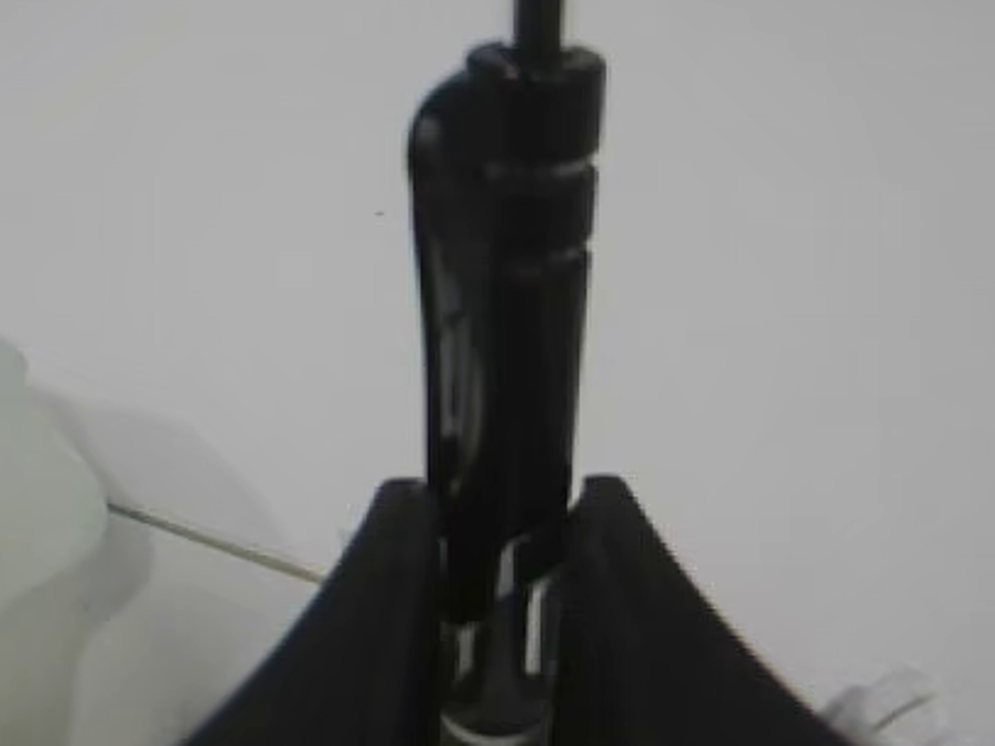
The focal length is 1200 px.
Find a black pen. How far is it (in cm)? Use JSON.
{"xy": [504, 138], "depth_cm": 9.2}
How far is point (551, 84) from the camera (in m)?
0.091
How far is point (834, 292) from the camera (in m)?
0.425
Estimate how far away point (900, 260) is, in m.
0.441
